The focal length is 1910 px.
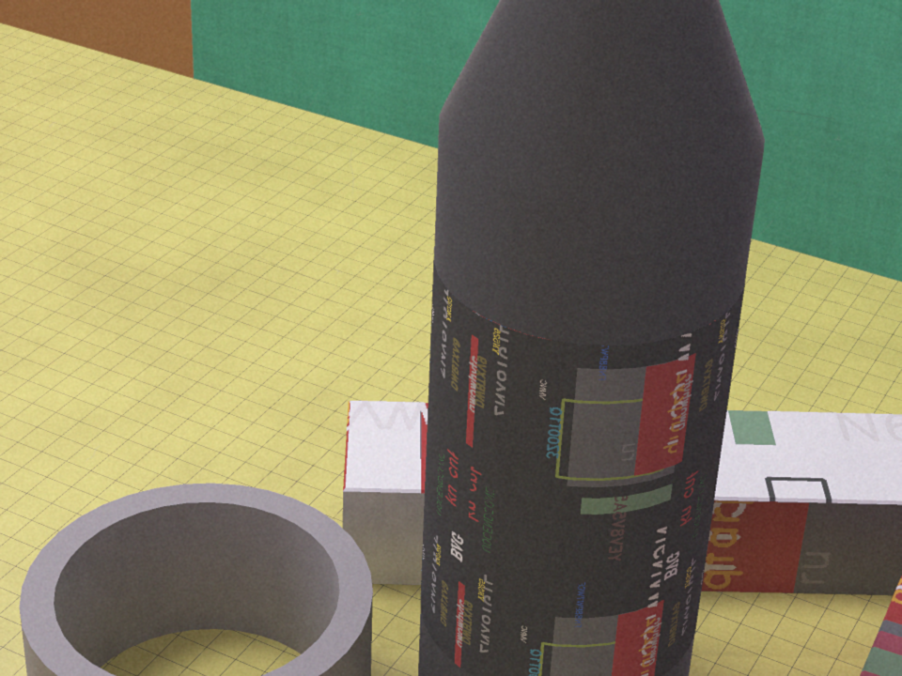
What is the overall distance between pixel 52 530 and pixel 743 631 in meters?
0.219

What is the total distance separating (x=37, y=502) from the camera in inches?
24.36

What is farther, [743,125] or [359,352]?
[359,352]

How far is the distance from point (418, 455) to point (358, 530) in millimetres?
29

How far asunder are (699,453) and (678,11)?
11.3cm

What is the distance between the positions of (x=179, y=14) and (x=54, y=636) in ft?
9.203

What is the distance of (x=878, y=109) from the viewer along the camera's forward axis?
38.56 inches

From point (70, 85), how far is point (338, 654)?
0.452 metres

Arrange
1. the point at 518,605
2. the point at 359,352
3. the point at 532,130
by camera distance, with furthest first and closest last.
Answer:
the point at 359,352 → the point at 518,605 → the point at 532,130

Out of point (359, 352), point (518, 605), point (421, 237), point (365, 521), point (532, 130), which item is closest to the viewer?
point (532, 130)

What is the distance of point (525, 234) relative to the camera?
1.392 ft

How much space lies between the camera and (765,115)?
1013mm

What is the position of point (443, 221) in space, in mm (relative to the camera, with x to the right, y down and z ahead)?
(-2, -27, 448)

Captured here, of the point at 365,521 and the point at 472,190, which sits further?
the point at 365,521

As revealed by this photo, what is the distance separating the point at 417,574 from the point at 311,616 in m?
0.048

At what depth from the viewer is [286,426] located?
2.162 ft

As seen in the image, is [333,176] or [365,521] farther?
[333,176]

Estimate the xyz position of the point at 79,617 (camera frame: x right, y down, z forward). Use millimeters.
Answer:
(-104, 78, 537)

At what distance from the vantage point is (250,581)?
0.559 meters

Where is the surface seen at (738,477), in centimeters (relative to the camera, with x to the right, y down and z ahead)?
(8.8, 4.2, 58.2)

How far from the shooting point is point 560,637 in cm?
48.3

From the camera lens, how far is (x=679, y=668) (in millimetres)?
512

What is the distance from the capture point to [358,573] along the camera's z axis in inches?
20.54
